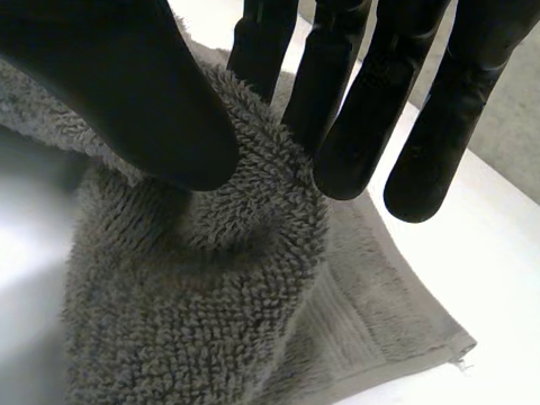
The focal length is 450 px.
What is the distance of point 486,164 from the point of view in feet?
1.946

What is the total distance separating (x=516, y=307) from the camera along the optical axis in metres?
0.368

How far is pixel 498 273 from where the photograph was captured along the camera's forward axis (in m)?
0.392

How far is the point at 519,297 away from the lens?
15.02 inches

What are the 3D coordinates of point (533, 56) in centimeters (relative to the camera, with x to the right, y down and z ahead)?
(33.5, -18.5, 55.6)

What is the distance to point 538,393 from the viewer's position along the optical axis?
12.14 inches

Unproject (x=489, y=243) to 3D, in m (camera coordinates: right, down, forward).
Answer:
(0.215, 0.040, 0.427)

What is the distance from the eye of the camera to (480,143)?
2.010 feet

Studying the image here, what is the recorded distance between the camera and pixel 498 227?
464mm

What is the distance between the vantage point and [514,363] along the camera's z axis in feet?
1.042

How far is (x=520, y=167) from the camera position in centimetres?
59.5
